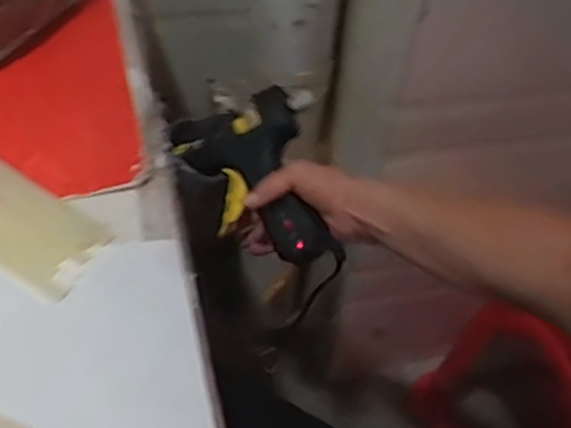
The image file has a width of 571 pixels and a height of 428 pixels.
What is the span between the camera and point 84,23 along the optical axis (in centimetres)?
70.0

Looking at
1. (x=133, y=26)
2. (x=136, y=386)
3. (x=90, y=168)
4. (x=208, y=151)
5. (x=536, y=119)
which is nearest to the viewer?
(x=136, y=386)

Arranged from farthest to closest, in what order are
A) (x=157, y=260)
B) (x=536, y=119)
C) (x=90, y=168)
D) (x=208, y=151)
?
(x=536, y=119), (x=208, y=151), (x=90, y=168), (x=157, y=260)

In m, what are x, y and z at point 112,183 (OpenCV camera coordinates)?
(-0.144, -0.026, 0.550)

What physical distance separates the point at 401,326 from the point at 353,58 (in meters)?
0.510

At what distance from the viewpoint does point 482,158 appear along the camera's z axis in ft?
2.884

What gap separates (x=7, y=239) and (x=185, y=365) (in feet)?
0.557

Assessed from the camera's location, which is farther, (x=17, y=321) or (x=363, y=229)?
(x=363, y=229)

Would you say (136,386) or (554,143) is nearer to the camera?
(136,386)

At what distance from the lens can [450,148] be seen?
2.784ft

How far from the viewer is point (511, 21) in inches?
26.80

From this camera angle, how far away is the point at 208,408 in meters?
0.421

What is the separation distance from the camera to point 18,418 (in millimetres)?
409

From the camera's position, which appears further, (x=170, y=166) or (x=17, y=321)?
(x=170, y=166)

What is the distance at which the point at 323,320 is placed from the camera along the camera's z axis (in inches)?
46.16

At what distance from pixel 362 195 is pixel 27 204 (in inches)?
10.52

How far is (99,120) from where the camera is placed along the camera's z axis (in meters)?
0.594

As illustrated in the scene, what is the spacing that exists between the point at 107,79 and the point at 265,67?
266 millimetres

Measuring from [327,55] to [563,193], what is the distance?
39.6cm

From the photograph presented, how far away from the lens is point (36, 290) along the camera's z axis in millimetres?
468

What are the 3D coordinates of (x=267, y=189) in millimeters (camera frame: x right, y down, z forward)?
(-16, -21, 570)

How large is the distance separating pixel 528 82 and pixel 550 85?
0.119ft

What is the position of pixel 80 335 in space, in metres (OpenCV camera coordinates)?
(-0.139, 0.082, 0.448)
